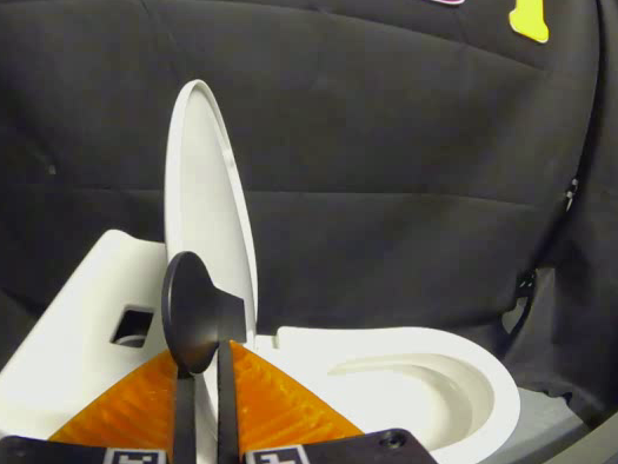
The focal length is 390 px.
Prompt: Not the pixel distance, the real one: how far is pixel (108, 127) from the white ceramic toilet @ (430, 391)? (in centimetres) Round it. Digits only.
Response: 79

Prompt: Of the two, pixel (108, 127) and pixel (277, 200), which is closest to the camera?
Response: pixel (108, 127)

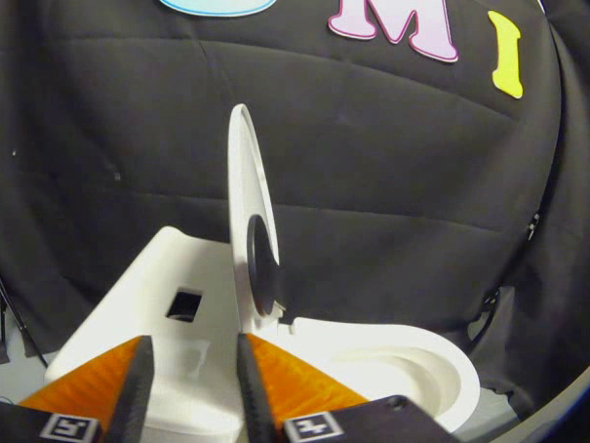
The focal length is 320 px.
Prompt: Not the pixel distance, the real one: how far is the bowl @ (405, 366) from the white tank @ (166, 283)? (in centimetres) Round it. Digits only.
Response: 56

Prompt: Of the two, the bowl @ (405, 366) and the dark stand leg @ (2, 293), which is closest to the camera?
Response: bowl

